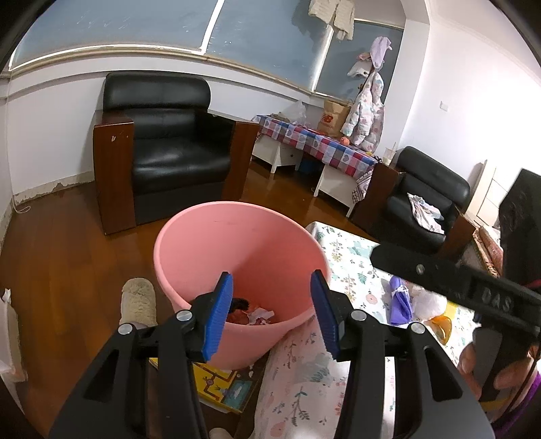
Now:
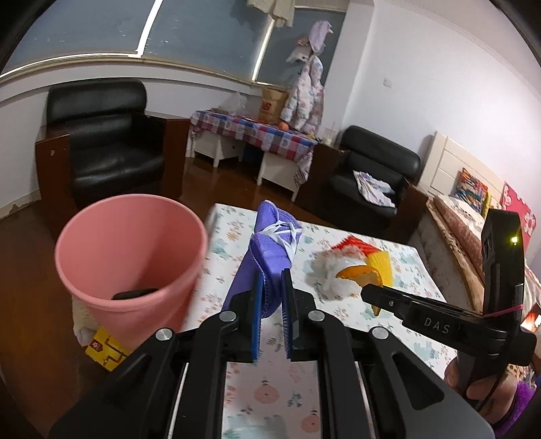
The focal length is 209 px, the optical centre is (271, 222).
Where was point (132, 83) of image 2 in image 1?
[195, 80]
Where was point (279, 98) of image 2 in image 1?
[341, 112]
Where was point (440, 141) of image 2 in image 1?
[489, 170]
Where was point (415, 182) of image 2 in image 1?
[463, 210]
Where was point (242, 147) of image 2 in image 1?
[300, 156]
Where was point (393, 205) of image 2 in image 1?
[442, 232]
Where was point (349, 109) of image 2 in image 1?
[406, 129]
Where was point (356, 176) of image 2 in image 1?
[410, 199]
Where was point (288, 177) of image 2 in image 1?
[345, 193]
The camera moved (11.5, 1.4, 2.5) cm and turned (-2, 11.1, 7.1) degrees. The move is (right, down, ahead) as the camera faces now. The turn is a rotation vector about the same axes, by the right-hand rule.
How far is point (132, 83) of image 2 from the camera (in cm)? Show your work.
Same point in image 1: (195, 80)
Lens distortion: too large to triangulate
Depth ≈ 99.4 cm
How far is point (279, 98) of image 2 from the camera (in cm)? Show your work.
Same point in image 1: (341, 112)
Lens distortion: too large to triangulate
Depth ≈ 170.3 cm
